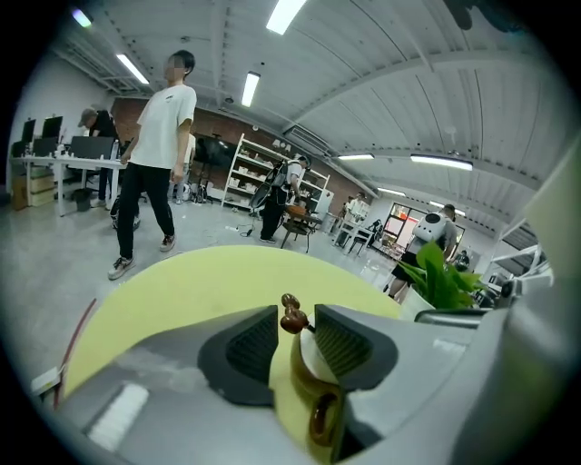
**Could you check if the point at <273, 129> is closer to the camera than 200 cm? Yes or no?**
no

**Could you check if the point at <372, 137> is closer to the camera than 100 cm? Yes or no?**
no

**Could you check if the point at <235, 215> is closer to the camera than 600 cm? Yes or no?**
yes

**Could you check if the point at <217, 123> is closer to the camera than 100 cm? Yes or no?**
no

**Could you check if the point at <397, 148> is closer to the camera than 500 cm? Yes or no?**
yes

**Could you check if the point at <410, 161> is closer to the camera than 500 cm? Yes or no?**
yes

